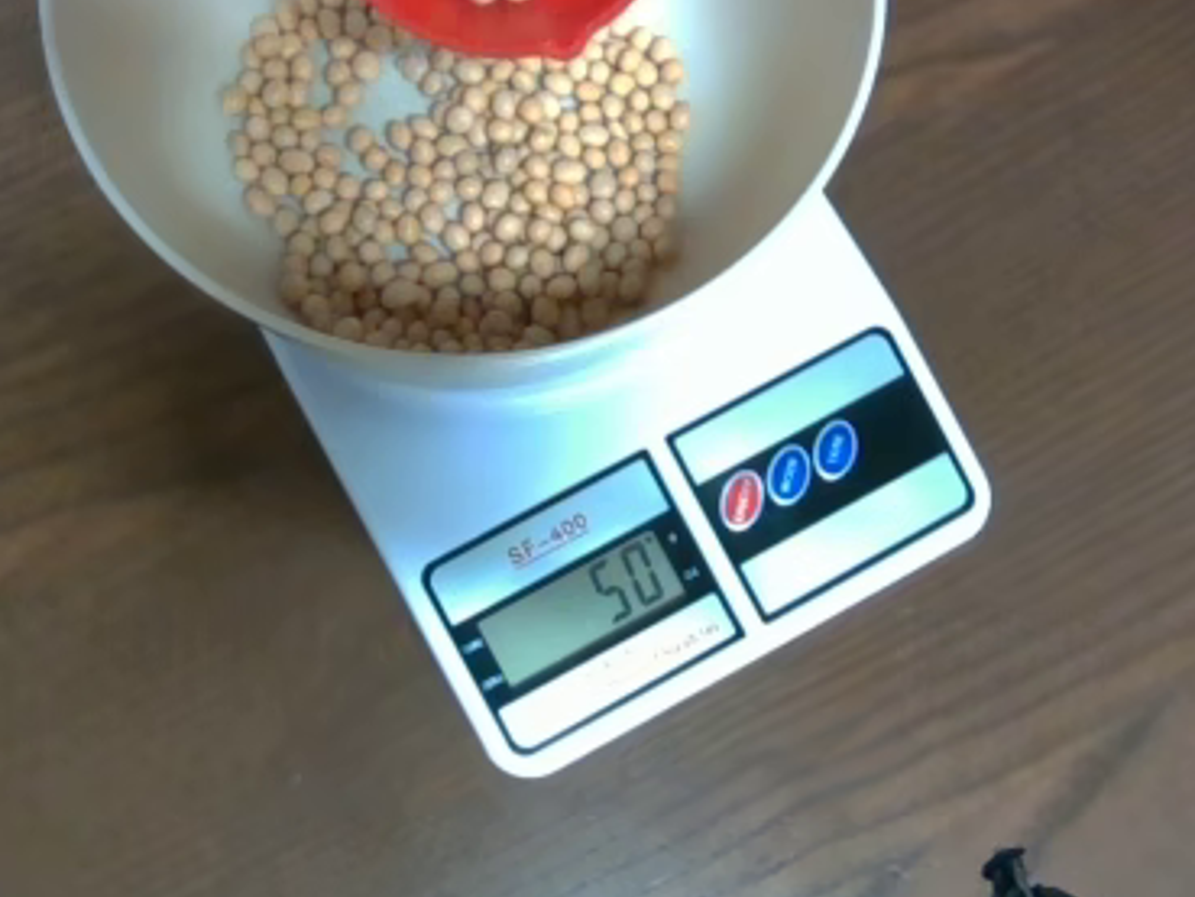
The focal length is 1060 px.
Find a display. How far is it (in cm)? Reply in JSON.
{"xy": [623, 587], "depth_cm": 27.2}
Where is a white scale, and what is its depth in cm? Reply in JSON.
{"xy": [636, 519], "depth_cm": 27.3}
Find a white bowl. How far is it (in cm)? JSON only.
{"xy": [140, 40], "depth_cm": 22.3}
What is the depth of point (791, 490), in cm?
27.6
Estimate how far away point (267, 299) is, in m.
0.252
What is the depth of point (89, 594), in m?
0.290
